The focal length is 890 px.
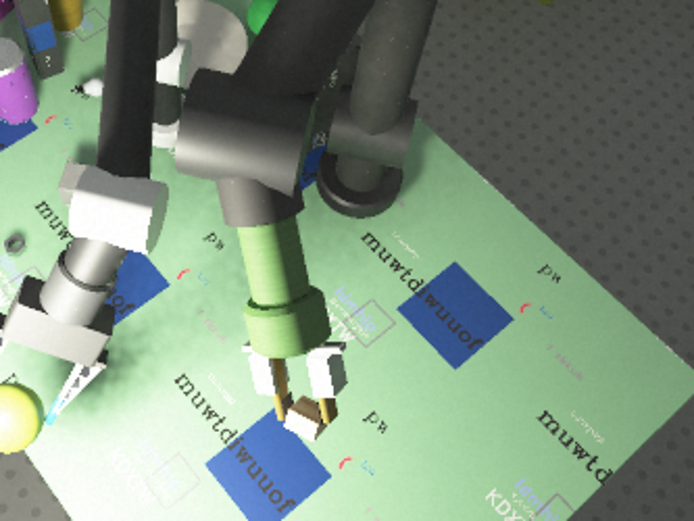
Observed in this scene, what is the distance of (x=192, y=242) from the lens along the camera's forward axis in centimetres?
119.4

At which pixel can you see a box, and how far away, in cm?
[36,21], 117.2 cm

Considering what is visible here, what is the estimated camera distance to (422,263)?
122.2 centimetres

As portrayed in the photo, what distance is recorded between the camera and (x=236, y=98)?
26.85 inches

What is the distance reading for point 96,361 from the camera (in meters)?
0.836

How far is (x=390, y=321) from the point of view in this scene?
1180 millimetres

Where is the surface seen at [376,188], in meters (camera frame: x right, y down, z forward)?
(0.039, -0.098, 1.224)

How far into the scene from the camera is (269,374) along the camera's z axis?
0.777 m

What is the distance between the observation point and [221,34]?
1.345 meters

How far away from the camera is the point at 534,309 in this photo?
121.3cm
